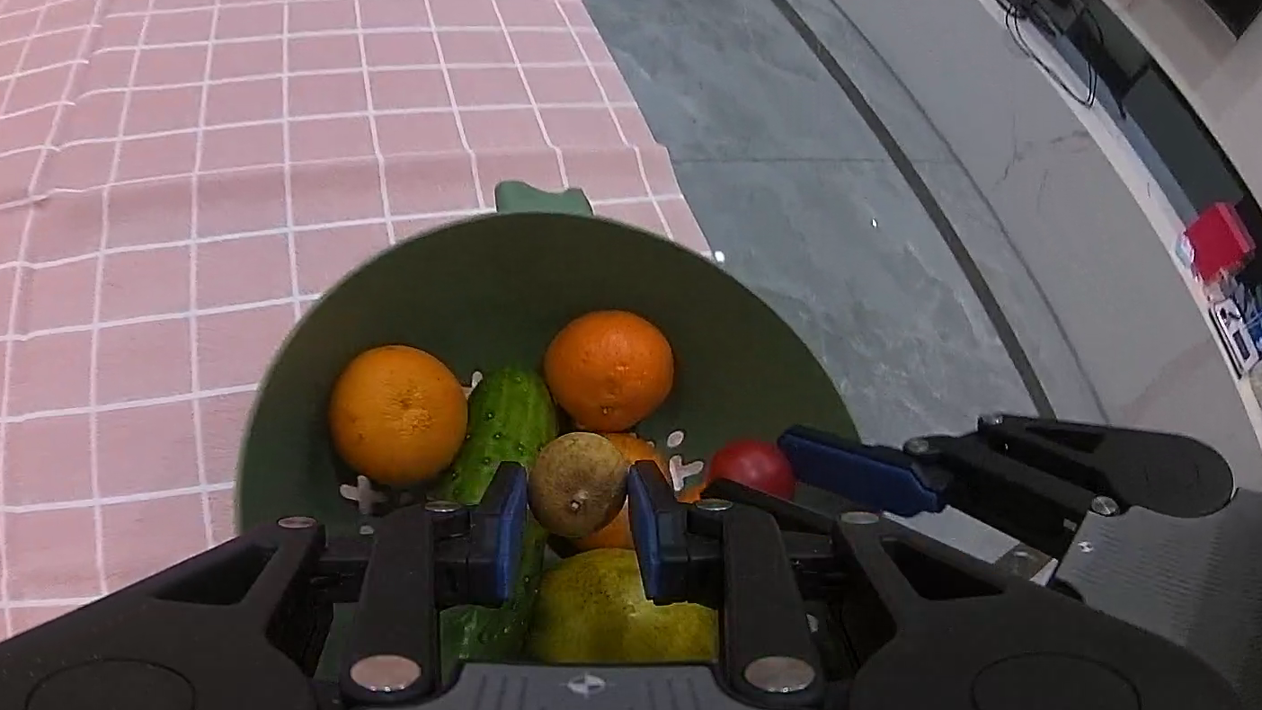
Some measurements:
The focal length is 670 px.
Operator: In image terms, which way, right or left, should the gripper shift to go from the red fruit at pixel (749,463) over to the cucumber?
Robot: left
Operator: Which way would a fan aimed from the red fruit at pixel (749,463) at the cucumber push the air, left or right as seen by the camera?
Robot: left
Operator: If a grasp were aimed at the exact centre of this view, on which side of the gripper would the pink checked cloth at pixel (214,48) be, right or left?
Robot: left
